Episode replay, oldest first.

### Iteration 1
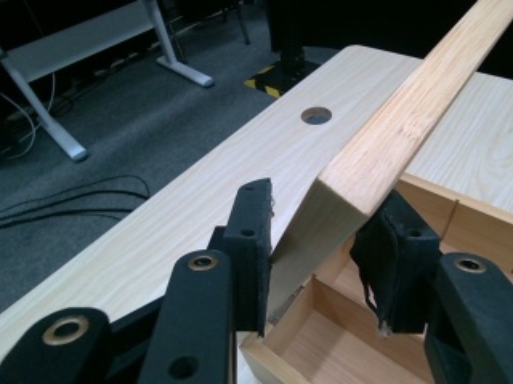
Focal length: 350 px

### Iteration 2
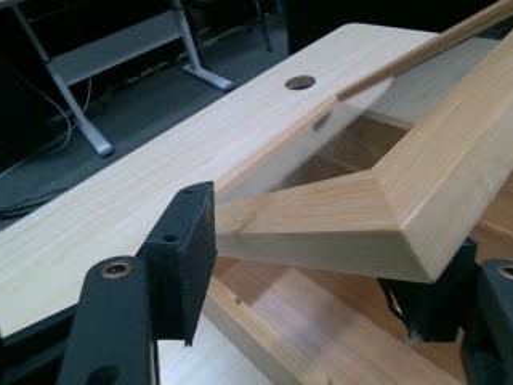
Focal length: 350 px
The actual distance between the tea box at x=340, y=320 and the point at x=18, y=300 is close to 0.31m.
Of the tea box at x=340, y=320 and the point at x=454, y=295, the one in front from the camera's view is the point at x=454, y=295.
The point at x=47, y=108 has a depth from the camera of 2.11m.
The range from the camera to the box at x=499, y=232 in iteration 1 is 0.30m.
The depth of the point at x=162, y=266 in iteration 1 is 0.41m.
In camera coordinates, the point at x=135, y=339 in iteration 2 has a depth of 0.05m.
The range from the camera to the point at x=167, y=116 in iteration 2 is 1.94m.
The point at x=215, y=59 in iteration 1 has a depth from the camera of 2.23m.
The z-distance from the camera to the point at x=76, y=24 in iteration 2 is 1.88m.
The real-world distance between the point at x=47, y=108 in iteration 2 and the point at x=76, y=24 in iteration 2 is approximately 0.54m.
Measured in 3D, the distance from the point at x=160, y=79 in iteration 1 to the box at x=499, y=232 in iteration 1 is 2.13m.
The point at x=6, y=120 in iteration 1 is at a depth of 2.03m.
